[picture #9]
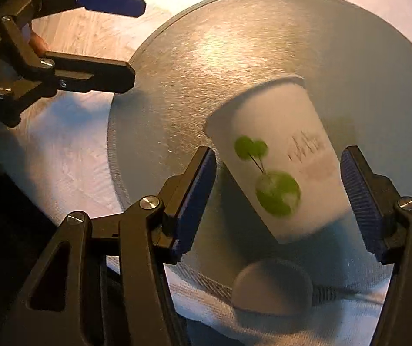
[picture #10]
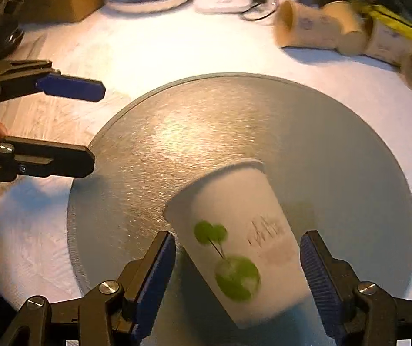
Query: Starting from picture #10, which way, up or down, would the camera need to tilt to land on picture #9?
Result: Down
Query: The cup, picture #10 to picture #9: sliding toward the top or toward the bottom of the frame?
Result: Toward the top
